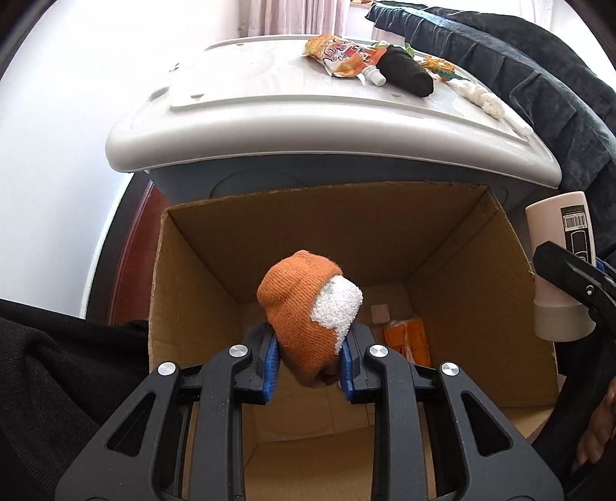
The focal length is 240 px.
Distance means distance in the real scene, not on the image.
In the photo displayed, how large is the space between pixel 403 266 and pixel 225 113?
35.7 centimetres

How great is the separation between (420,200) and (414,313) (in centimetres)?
28.9

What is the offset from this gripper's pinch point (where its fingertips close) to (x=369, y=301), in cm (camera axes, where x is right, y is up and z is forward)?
(11.6, -6.6, 31.3)

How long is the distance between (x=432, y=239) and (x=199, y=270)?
1.040 feet

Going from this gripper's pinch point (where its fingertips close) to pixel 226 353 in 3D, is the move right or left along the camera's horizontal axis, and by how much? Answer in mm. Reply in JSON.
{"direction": "left", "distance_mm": 30}

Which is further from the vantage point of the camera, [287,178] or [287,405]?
[287,405]

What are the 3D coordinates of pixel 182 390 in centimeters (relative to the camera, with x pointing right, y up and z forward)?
(-4.3, -4.7, 6.0)

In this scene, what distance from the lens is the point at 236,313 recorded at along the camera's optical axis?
0.403 metres

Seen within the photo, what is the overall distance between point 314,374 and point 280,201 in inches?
6.07

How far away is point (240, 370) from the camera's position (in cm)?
7.2

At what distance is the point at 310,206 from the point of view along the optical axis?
0.714 feet

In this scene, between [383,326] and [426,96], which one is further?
[383,326]

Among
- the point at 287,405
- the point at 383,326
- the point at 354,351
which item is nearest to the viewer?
the point at 354,351

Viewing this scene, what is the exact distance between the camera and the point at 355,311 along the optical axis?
95 mm

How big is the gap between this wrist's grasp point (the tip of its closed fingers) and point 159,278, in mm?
120

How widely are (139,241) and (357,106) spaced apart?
599mm

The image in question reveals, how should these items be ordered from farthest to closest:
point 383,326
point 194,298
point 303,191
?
point 383,326
point 194,298
point 303,191

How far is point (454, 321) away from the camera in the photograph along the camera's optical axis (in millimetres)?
312

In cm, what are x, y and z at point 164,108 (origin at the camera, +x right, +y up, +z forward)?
(-16.1, 15.7, 19.1)

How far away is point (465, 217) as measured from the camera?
272mm

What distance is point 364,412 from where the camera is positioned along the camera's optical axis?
0.351 metres

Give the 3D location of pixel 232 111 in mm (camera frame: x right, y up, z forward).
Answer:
(-65, 115, 167)

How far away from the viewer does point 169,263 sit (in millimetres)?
177

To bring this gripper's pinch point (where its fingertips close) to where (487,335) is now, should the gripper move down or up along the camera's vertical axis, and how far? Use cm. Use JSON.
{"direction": "down", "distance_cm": 7.9}

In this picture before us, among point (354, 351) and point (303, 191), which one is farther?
point (303, 191)

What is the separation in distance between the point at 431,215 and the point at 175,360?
0.305 meters

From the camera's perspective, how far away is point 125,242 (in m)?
0.487
